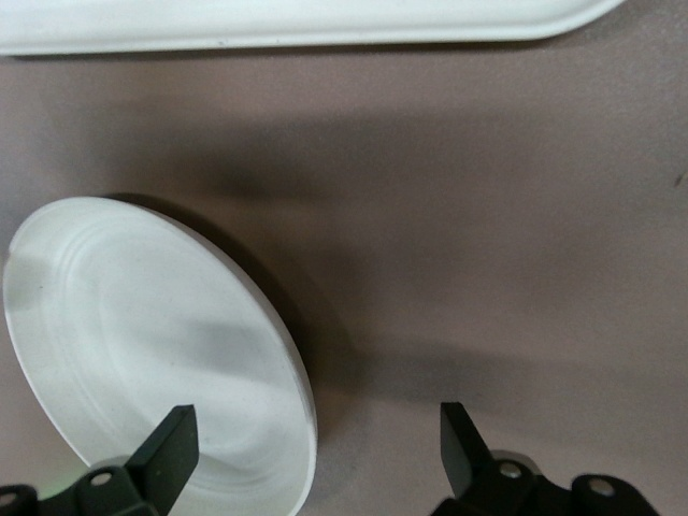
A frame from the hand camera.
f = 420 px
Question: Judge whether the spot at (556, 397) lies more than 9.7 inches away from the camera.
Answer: no

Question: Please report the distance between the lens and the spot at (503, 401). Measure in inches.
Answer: 6.6 inches

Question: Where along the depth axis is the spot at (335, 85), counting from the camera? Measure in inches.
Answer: 5.8 inches

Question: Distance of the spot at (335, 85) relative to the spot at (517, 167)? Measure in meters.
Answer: 0.069 meters

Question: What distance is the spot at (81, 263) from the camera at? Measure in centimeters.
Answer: 21.3 centimeters

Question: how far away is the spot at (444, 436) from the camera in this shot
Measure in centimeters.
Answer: 14.2 centimeters

